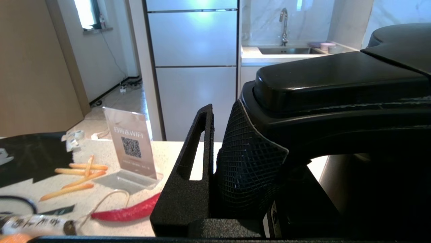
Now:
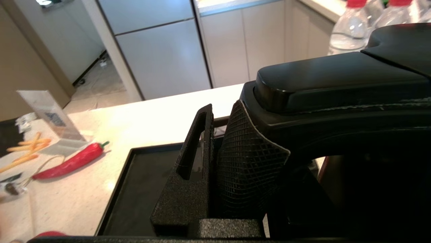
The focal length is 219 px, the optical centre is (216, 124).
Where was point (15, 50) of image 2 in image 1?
[49, 62]
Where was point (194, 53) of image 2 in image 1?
[227, 98]
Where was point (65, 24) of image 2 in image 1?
[99, 48]
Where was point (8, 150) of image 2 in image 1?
[56, 171]
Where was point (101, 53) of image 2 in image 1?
[122, 80]
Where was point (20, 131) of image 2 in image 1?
[68, 150]
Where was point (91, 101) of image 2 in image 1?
[105, 124]
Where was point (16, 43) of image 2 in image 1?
[52, 56]
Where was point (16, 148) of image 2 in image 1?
[65, 170]
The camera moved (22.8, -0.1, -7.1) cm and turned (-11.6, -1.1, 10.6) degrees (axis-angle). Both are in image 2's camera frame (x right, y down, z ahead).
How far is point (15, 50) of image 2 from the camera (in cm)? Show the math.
In image 1: (49, 62)
Lens distortion: small
Corrected for the turn = (49, 62) rotated by (11.6, 1.1, -10.6) degrees = (32, 47)
Shift in x = 32 - 15 = 17 px
Pixels from centre = 32 - 216 = -184 px
Depth = (focal length * move right - pixels from centre * move ahead) / shift = (219 * 22.8 - (-184) * (-7.1)) / 17 = (4993.2 - 1306.4) / 17 = 3686.8 / 17 = 216.9 cm
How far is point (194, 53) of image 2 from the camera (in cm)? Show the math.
In image 1: (227, 98)
Lens distortion: small
Corrected for the turn = (227, 98) rotated by (11.6, 1.1, -10.6) degrees = (222, 49)
Shift in x = 222 - 194 = 28 px
Pixels from centre = 222 - 216 = 6 px
Depth = (focal length * move right - pixels from centre * move ahead) / shift = (219 * 22.8 - 6 * (-7.1)) / 28 = (4993.2 - (-42.6)) / 28 = 5035.8 / 28 = 179.8 cm
